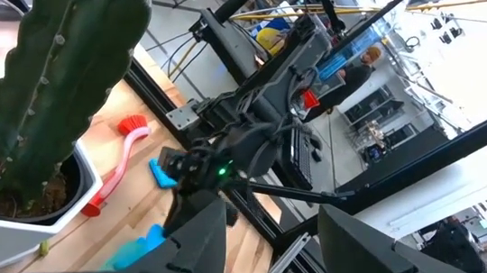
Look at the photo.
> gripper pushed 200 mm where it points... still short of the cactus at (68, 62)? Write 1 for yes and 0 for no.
0
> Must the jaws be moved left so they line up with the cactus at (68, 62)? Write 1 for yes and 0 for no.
1
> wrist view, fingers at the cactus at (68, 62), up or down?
up
